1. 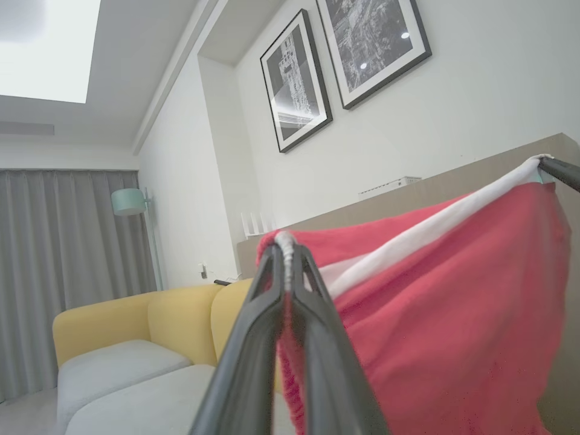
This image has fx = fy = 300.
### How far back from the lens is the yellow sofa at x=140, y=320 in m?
around 2.30 meters

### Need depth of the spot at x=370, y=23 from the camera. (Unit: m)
around 1.24 meters

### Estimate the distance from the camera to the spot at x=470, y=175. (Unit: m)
around 0.78 meters

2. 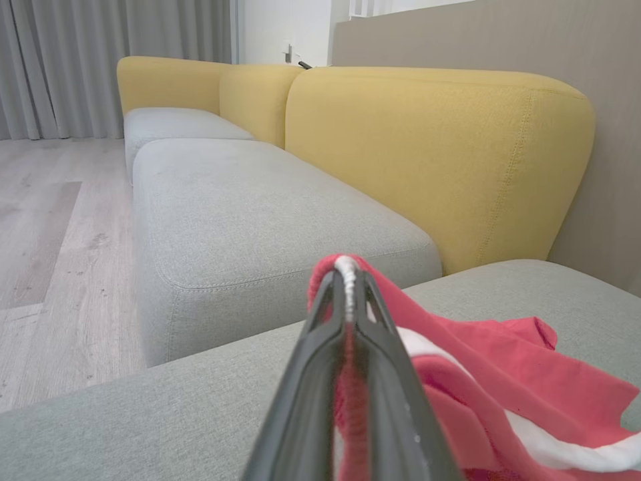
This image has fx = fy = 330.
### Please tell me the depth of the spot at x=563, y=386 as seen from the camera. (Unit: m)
around 0.22 meters

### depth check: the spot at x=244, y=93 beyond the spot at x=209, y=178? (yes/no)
yes

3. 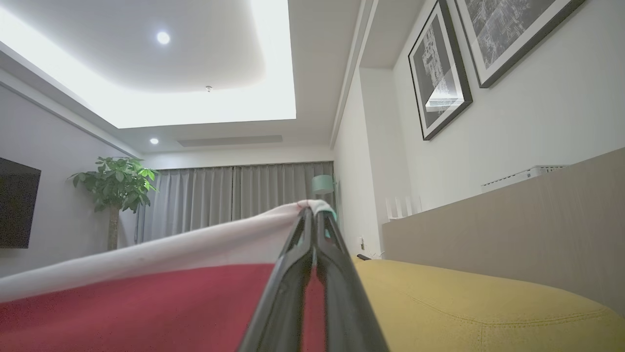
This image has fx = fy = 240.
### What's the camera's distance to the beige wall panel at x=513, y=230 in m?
around 0.59 meters

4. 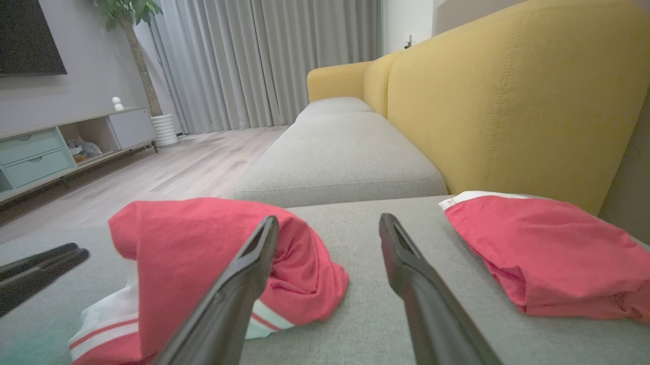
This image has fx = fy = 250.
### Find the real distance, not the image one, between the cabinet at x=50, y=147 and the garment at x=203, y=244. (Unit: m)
around 2.46 meters

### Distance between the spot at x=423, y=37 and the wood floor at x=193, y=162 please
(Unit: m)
around 2.08 meters

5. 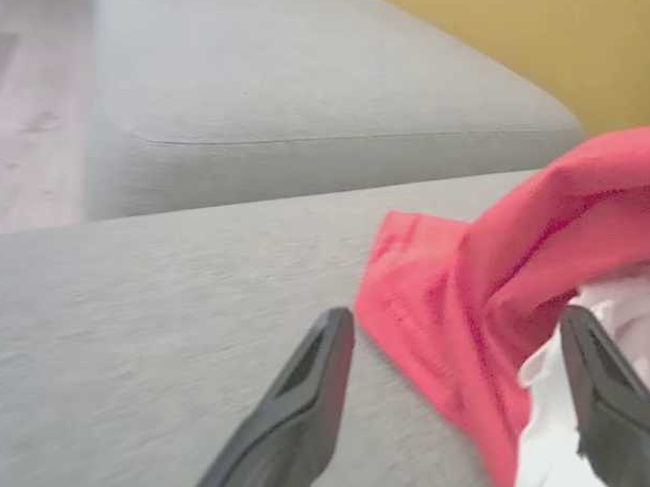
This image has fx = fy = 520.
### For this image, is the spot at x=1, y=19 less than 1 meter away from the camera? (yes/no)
no

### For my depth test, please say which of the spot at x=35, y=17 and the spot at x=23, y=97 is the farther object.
the spot at x=35, y=17

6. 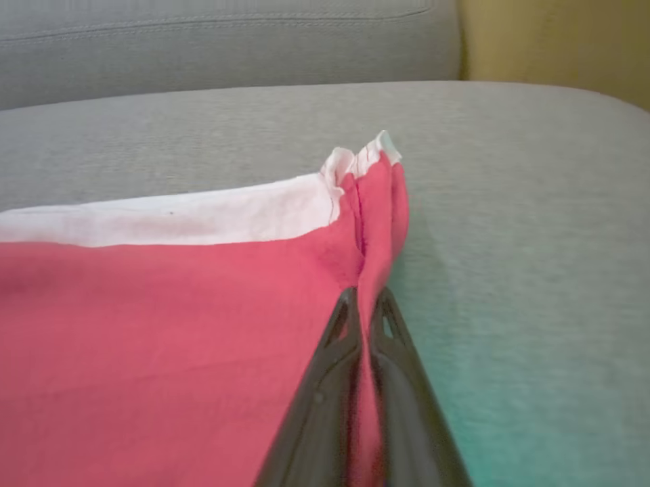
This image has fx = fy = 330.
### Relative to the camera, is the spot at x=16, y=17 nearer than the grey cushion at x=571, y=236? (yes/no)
no

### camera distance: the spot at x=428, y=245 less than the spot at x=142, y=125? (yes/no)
yes

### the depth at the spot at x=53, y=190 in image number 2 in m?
around 1.74 meters

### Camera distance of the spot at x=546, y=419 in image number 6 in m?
around 0.11 meters

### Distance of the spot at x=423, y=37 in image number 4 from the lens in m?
around 1.66 meters

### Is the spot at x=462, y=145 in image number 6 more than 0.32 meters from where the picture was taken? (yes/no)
no

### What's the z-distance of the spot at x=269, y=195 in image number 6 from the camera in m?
around 0.16 meters

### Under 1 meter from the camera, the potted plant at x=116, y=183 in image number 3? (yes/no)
no

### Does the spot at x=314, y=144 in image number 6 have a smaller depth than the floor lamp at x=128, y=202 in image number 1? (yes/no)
yes

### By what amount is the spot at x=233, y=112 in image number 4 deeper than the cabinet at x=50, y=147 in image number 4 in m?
around 1.92 meters

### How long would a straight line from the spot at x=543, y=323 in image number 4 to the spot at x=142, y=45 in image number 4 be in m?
around 4.34 meters

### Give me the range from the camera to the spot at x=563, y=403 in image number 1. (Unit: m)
around 0.64 meters

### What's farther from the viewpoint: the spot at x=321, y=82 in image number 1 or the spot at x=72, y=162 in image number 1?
the spot at x=72, y=162 in image number 1

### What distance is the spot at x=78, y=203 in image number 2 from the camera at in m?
around 1.61 meters

